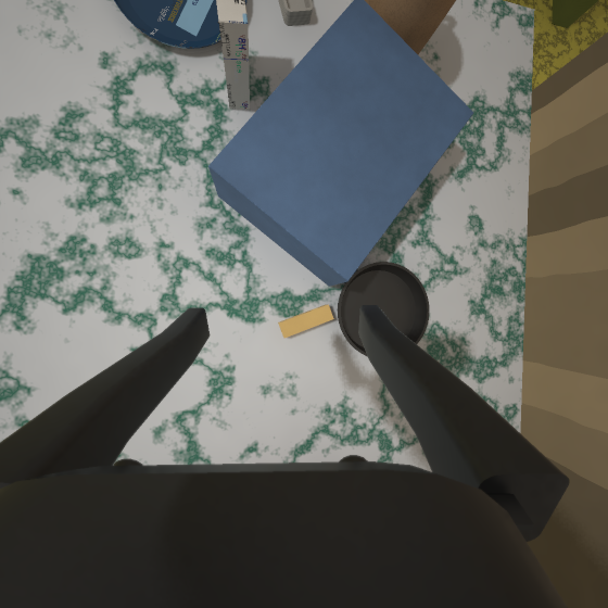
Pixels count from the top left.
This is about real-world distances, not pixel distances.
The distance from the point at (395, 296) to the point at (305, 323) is 13.4 centimeters.
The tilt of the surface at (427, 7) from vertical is 1°.
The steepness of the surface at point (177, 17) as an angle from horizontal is 0°.
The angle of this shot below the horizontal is 80°.
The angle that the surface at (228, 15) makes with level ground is 1°.
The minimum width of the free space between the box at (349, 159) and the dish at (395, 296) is 1.1 centimeters.
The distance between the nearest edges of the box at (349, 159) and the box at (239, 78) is 4.0 centimeters.
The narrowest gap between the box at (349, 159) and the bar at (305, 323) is 2.5 centimeters.
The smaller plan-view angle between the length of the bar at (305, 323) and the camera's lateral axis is 20°.
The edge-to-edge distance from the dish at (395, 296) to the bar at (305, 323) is 0.5 centimeters.
